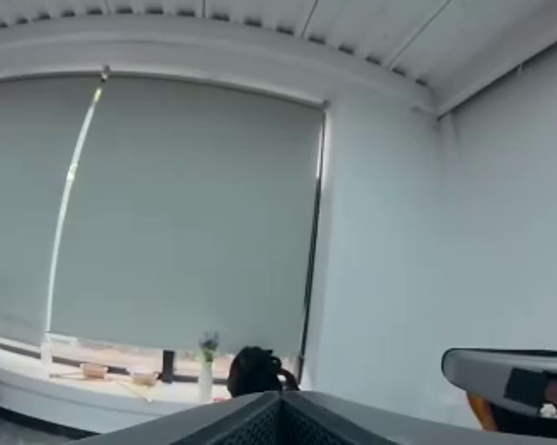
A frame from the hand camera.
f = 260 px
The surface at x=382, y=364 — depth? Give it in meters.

1.49 m.

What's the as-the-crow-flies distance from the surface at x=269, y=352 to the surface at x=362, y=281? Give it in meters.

0.74 m.

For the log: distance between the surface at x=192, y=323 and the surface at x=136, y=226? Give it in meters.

0.72 m.

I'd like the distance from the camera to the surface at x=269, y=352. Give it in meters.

1.37 m.

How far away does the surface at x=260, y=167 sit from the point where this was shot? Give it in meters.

1.80 m.

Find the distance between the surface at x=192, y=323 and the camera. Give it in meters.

1.49 m.

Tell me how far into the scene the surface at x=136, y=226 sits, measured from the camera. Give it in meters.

1.53 m.

